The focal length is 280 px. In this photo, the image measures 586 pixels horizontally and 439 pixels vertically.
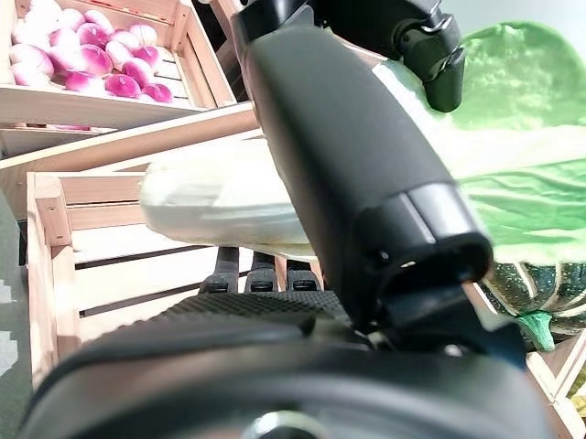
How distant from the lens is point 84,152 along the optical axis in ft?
0.847

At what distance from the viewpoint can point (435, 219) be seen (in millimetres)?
50

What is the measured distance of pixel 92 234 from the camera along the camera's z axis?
273 millimetres

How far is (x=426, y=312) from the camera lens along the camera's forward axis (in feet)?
0.189

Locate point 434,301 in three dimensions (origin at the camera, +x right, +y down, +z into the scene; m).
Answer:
(0.030, 0.018, 0.058)

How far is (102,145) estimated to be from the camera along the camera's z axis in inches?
10.29

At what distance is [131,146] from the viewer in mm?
276

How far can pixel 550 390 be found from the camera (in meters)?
0.122

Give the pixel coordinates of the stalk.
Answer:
(216,197)

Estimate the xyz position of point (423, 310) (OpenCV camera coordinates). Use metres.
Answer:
(0.028, 0.020, 0.058)

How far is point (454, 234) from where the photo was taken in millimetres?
50
